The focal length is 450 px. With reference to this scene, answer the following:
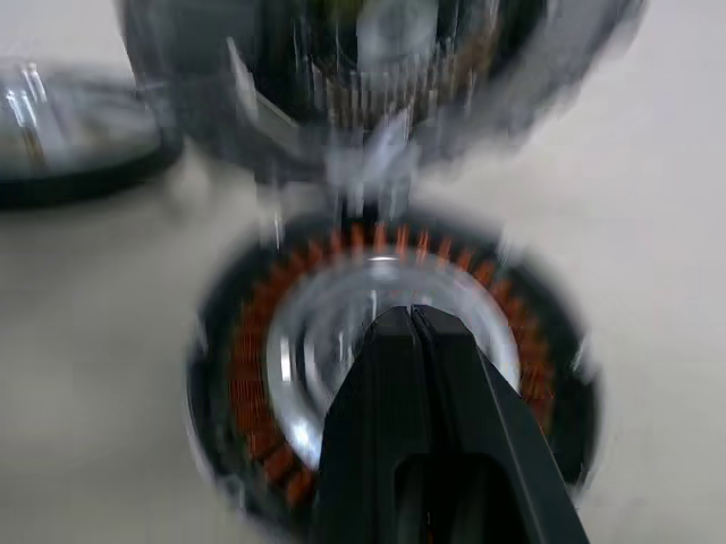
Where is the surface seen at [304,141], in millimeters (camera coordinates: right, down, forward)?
(-12, -29, 98)

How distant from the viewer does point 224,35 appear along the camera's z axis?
0.074 meters

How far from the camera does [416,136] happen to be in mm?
105

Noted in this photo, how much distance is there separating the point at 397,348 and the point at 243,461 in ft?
0.142

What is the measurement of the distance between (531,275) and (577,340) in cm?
2.1

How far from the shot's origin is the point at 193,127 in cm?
8.7

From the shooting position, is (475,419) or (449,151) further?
(449,151)

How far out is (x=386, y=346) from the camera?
0.233 feet

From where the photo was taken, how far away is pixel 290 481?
90 millimetres

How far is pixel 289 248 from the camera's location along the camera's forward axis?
11.7 cm

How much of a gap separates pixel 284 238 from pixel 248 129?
34mm

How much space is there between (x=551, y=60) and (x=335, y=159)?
0.167 feet

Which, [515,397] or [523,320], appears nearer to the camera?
[515,397]

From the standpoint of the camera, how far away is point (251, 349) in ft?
0.340

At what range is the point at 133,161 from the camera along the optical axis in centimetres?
13.6

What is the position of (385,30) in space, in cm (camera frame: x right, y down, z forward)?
(0.5, -4.7, 8.6)

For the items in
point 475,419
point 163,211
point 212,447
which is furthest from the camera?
point 163,211

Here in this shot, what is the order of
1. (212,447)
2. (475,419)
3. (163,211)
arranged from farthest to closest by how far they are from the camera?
(163,211) → (212,447) → (475,419)

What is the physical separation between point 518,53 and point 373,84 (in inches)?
1.21

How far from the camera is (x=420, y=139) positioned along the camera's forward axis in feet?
0.347

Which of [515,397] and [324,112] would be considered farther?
[324,112]

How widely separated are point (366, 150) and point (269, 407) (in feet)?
0.204

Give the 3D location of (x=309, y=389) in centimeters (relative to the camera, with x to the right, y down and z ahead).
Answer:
(-1.1, 2.6, 10.1)
